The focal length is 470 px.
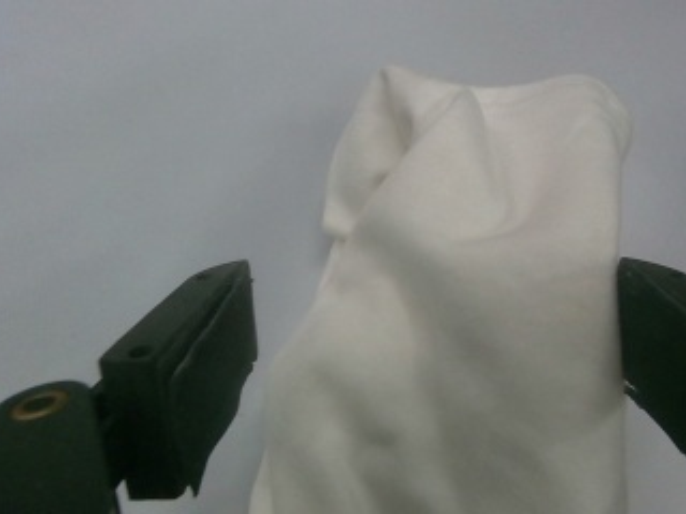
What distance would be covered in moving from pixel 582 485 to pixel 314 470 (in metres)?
0.054

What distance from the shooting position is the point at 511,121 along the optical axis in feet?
0.361

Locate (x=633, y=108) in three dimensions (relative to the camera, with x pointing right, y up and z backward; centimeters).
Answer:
(17.7, 9.1, -26.7)

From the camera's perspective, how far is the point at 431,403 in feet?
0.304

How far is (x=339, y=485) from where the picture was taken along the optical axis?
99 mm

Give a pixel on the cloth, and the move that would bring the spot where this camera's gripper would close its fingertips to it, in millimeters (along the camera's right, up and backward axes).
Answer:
[468,322], offset (4, -5, 23)

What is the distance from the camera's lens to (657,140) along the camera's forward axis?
0.260 meters

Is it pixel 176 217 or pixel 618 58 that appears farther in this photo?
pixel 618 58

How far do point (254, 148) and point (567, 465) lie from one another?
6.80 inches

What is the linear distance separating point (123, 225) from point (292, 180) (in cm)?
6.8

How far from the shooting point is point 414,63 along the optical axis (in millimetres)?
245

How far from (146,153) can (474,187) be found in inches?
5.99

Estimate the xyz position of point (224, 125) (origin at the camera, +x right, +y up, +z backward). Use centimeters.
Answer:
(-5.2, 5.8, -21.1)

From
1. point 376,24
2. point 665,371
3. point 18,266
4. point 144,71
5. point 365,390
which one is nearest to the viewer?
point 665,371

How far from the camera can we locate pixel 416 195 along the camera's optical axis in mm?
97

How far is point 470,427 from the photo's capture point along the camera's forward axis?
9.0cm

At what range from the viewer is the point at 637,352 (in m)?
0.081

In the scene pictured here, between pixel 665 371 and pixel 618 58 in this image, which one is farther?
pixel 618 58
